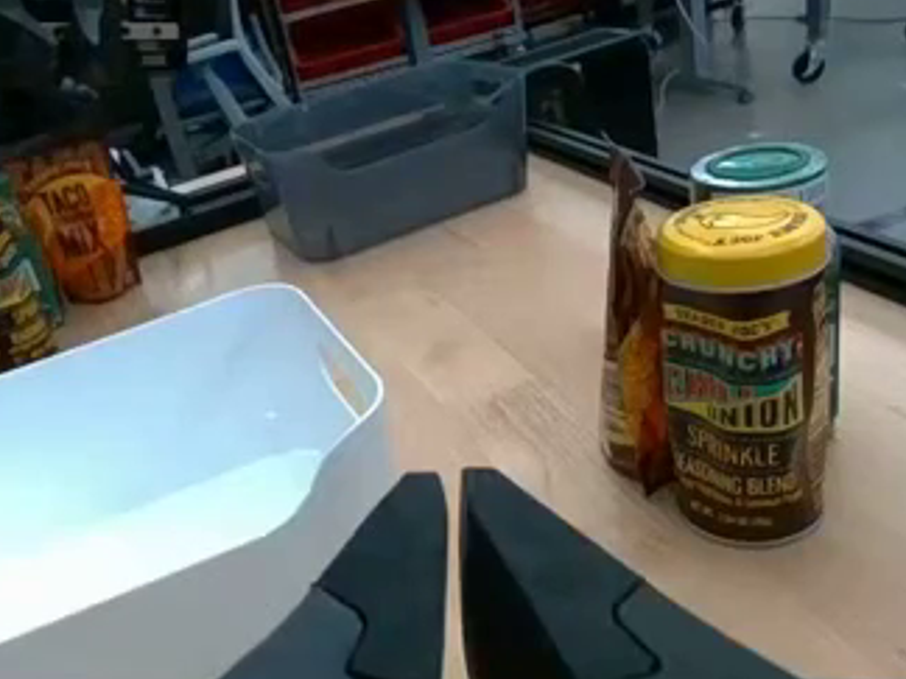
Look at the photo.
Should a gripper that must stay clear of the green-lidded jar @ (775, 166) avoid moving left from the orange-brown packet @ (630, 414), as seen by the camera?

No.

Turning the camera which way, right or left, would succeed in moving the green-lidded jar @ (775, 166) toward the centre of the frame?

Right.

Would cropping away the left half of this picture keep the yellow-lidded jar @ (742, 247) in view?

Yes.

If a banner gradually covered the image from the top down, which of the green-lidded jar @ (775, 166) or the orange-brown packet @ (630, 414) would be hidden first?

The green-lidded jar.

